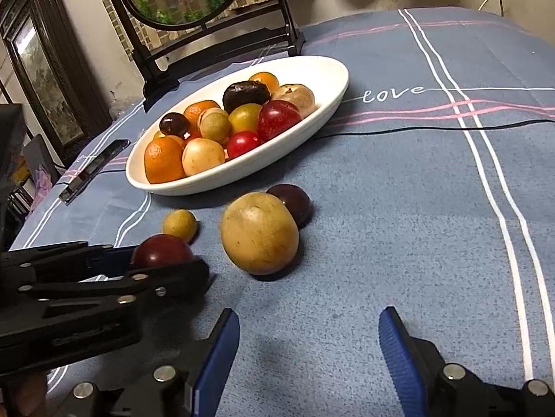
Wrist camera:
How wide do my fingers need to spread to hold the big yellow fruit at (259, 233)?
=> 1.6 in.
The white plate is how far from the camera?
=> 11.7 in.
